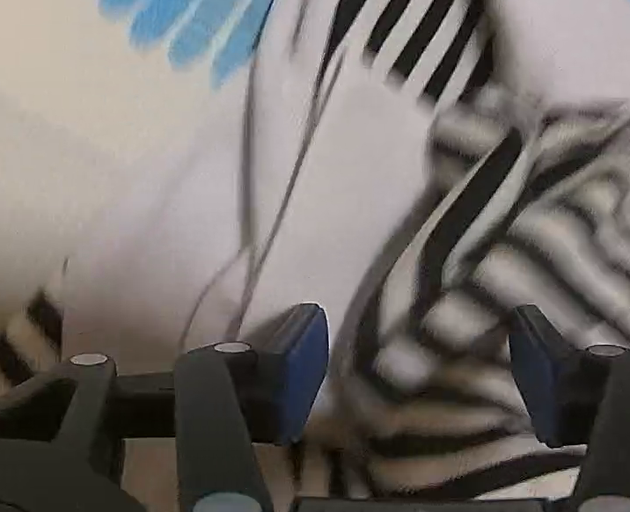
Question: The surface at (147, 415): less than 0.05 metres from camera?
Answer: No.

Question: Depth of the surface at (612, 440) from the viewer in metres?
Answer: Approximately 0.073 metres.

Question: How far is it from the surface at (110, 252) over to the surface at (147, 415) in metres?
Answer: Approximately 0.101 metres.

Question: I need to know: is the surface at (143, 296) over 0.4 metres from the camera?
Answer: No.

Question: If I'm looking through this camera, how far away is the surface at (156, 132) in metres?
Answer: Approximately 0.198 metres.

